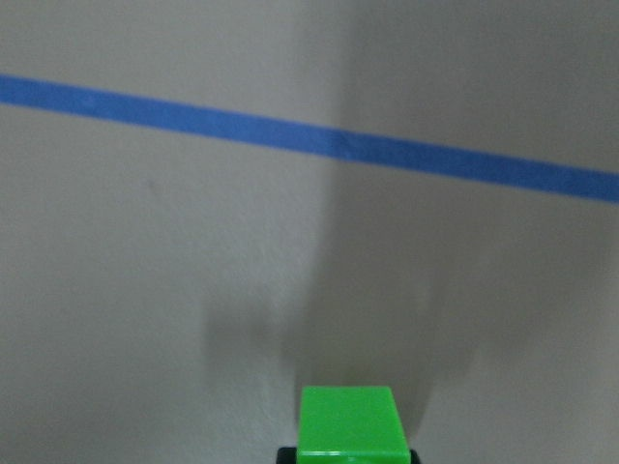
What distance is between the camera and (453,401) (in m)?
0.18

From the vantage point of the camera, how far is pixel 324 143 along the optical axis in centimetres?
17.2

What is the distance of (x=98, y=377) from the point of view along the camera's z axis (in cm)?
18.8

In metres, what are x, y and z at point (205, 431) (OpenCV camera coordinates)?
(-0.044, 0.085, 0.188)

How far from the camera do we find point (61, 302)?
185 mm

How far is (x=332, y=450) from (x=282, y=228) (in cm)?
8.3

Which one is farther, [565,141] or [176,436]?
[176,436]

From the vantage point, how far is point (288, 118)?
171 millimetres

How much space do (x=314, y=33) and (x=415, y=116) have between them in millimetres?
49

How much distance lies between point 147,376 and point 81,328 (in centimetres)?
3.4

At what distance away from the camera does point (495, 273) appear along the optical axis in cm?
17.3

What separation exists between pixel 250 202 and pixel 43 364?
113mm

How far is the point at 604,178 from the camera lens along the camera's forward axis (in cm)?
16.8

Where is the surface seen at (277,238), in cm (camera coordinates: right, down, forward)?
(-1.3, 0.3, 17.7)

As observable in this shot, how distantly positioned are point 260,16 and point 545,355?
170 millimetres

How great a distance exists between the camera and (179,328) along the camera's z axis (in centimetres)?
18.3

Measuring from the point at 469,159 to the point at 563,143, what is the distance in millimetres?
35

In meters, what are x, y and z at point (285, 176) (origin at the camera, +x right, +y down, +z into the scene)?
(-0.010, -0.021, 0.175)

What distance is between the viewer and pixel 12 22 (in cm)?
17.3
